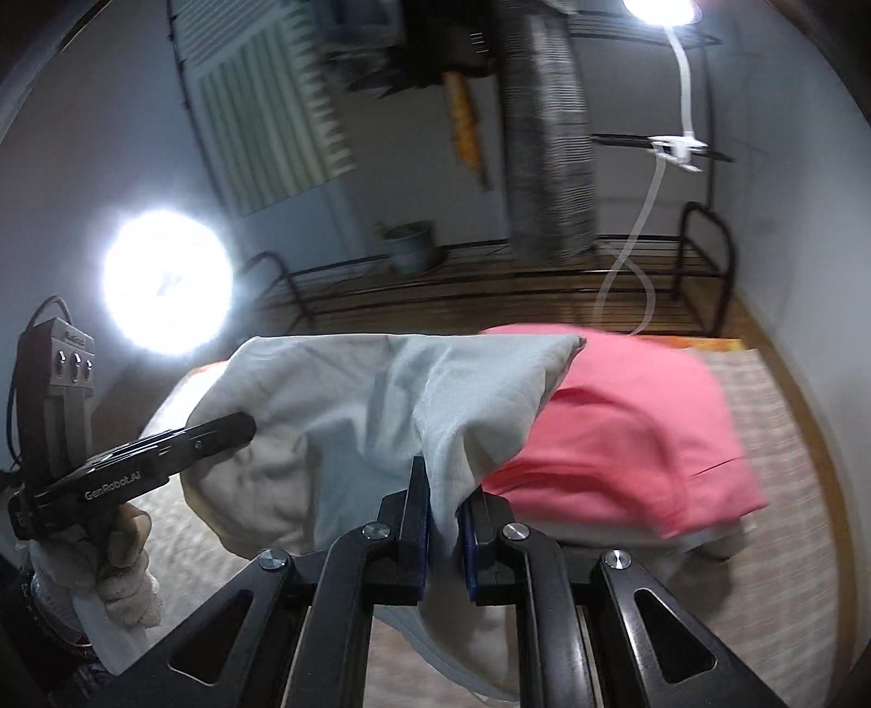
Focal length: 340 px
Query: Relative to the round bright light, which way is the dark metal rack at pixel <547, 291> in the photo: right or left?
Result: right
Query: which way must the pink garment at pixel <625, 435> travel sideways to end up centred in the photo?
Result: left
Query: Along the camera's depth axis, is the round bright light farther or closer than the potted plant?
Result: closer
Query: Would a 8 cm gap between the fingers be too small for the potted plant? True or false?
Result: true
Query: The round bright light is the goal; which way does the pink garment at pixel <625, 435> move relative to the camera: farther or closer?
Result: farther
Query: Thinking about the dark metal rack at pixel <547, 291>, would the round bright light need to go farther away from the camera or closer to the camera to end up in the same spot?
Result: farther
